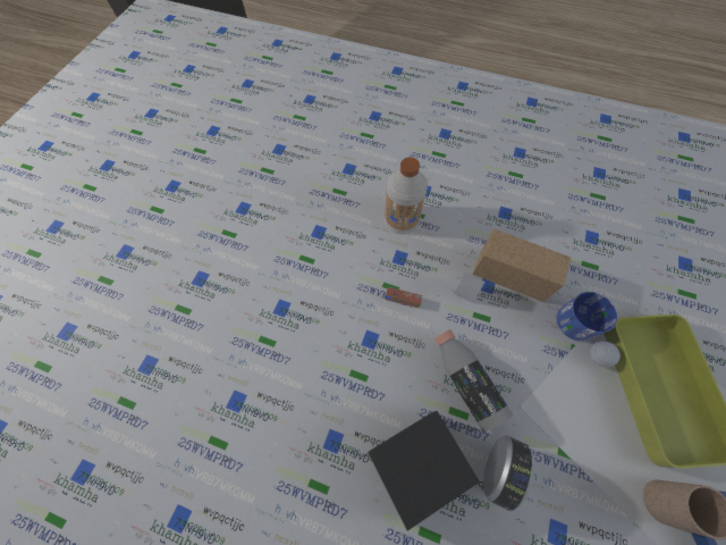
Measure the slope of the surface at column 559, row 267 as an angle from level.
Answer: about 0°
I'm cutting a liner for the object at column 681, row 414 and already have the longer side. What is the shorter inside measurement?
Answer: about 4.4 inches
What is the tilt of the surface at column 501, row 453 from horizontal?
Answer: about 89°
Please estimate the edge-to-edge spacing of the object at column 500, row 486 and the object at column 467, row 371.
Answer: about 0.6 inches
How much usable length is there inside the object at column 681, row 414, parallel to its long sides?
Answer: about 8.2 inches
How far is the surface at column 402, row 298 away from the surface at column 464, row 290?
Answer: about 4.1 inches
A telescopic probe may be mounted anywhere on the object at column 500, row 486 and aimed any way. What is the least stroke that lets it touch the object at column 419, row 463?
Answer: about 0.8 inches
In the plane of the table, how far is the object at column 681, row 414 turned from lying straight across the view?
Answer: about 86°
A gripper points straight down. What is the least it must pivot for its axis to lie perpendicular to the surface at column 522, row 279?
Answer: about 90°
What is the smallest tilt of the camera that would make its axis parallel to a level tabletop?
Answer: about 65°
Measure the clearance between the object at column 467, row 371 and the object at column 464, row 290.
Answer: about 2.8 inches
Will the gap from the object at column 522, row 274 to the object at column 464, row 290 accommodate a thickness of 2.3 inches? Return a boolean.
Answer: false
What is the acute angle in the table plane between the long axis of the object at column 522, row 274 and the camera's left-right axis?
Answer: about 25°
